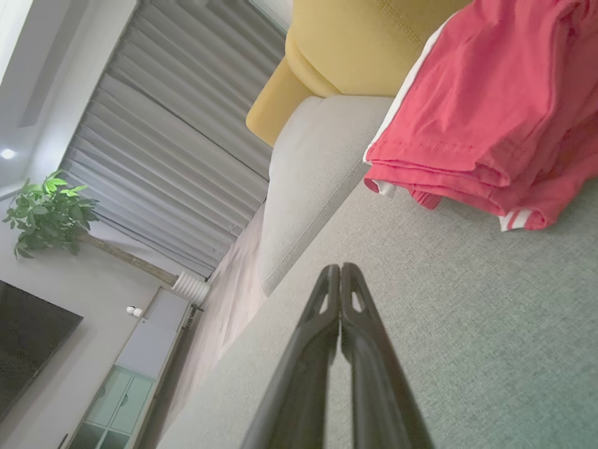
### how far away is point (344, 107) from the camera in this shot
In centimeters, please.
Roughly 99.0 centimeters from the viewpoint.

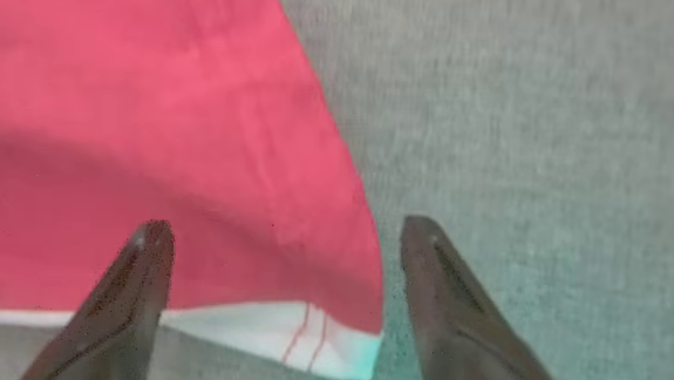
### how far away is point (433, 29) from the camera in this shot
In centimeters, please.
Roughly 13.9 centimeters from the viewpoint.

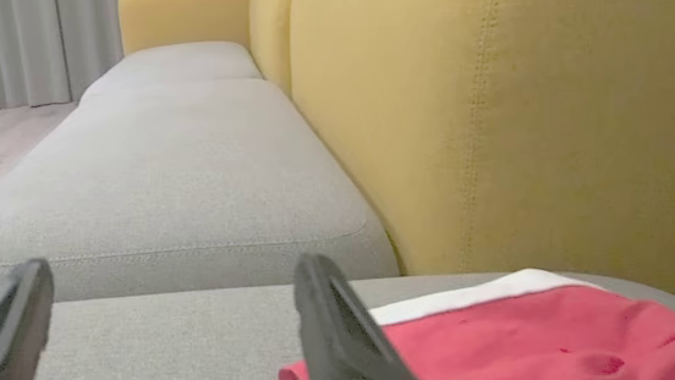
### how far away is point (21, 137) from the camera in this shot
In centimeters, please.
Roughly 270.3 centimeters from the viewpoint.

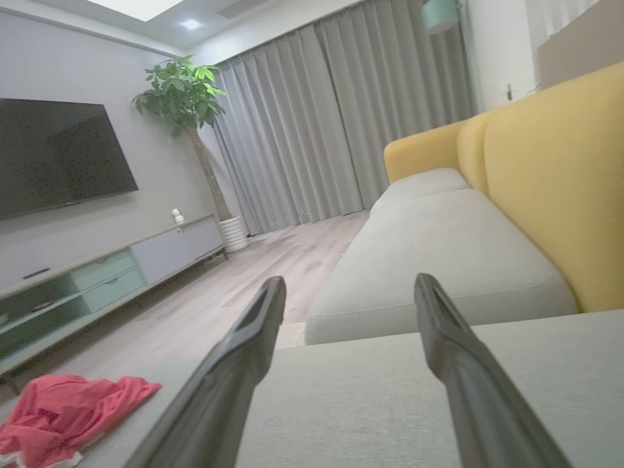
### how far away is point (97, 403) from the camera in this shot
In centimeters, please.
Roughly 46.2 centimeters from the viewpoint.

